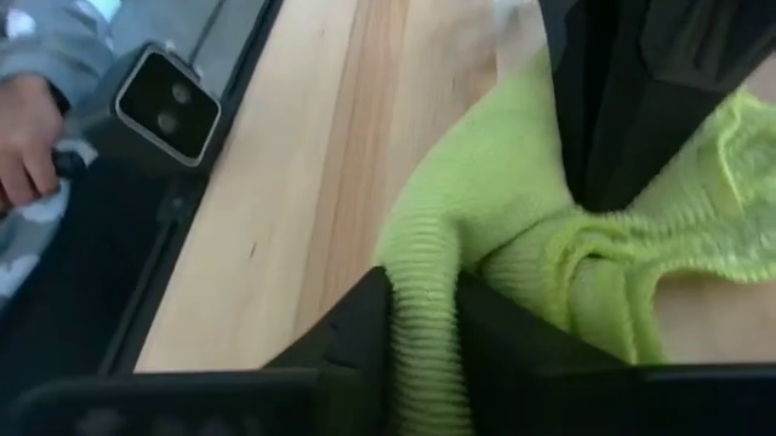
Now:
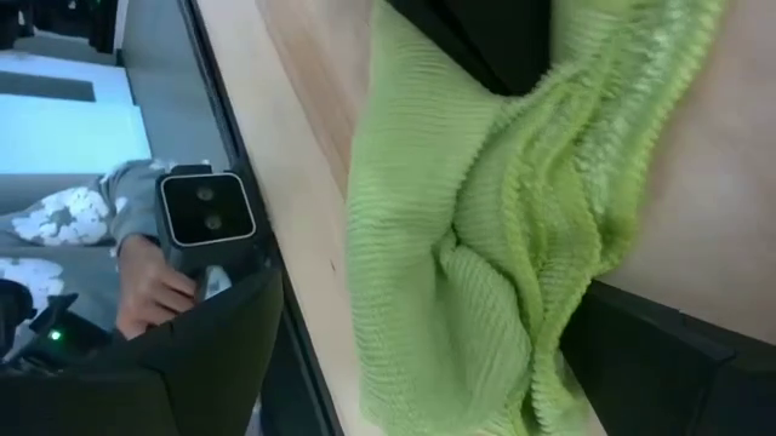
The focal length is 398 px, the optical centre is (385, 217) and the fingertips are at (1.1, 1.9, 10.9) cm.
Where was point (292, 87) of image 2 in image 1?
[340, 81]
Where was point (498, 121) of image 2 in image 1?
[560, 213]
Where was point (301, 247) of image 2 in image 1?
[227, 213]
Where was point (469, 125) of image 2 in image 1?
[543, 198]
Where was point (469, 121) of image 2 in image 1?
[545, 196]
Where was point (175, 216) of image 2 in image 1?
[134, 86]
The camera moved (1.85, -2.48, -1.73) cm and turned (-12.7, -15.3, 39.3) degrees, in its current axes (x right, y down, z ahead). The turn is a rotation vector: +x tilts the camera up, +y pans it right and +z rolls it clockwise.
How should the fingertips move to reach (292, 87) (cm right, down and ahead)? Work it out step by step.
Match in image 1: (340, 81)
Lens distortion: small
With the camera's turn undone = (340, 81) rotated by (12.7, 15.3, -39.3) degrees = (327, 15)
Parallax in y = 15 − 87 = -72 px
Pixels from centre = 15 − 217 = -202 px
Depth = (focal length × move down − pixels from centre × move ahead) ÷ parallax = (398 × (-2.48) − (-202) × (-1.73)) ÷ (-72) = (-987.04 − 349.46) ÷ (-72) = -1336.5 ÷ (-72) = 18.6 cm
Right of the camera = (x − centre x) × depth ÷ focal length = (292 − 385) × 18.6 ÷ 398 = -4.3 cm
Down from the camera = (y − centre y) × depth ÷ focal length = (87 − 217) × 18.6 ÷ 398 = -6.1 cm
From the fingertips = (right, down, depth) − fingertips = (-4.3, -6.1, 18.6) − (1.1, 1.9, 10.9) = (-5.4, -8.0, 7.7) cm
Is that point where the fingertips would close? no
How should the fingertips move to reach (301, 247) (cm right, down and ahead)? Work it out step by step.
Match in image 1: (227, 213)
Lens distortion: small
With the camera's turn undone = (227, 213) rotated by (12.7, 15.3, -39.3) degrees = (336, 195)
Parallax in y = 195 − 247 = -52 px
Pixels from centre = 195 − 217 = -22 px
Depth = (focal length × move down − pixels from centre × move ahead) ÷ parallax = (398 × (-2.48) − (-22) × (-1.73)) ÷ (-52) = (-987.04 − 38.06) ÷ (-52) = -1025.1 ÷ (-52) = 19.7 cm
Right of the camera = (x − centre x) × depth ÷ focal length = (301 − 385) × 19.7 ÷ 398 = -4.2 cm
Down from the camera = (y − centre y) × depth ÷ focal length = (247 − 217) × 19.7 ÷ 398 = 1.5 cm
From the fingertips = (right, down, depth) − fingertips = (-4.2, 1.5, 19.7) − (1.1, 1.9, 10.9) = (-5.3, -0.4, 8.8) cm
Is that point where the fingertips would close? no
